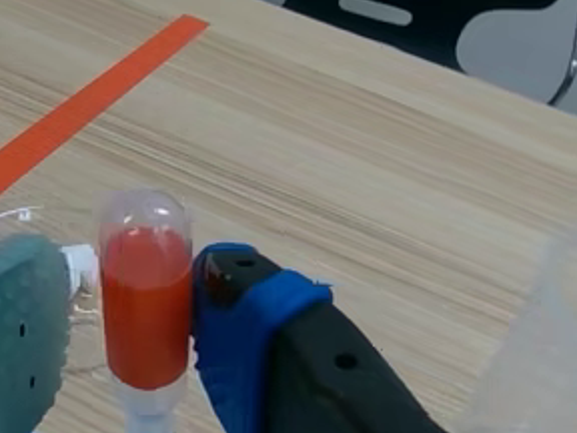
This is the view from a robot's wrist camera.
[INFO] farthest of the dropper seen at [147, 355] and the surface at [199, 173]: The surface at [199, 173]
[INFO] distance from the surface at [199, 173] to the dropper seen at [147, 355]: 280 millimeters
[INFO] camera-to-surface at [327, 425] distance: 79 millimeters
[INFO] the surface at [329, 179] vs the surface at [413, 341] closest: The surface at [413, 341]
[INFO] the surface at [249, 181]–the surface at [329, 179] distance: 45 millimeters
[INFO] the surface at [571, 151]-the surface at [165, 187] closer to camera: The surface at [165, 187]
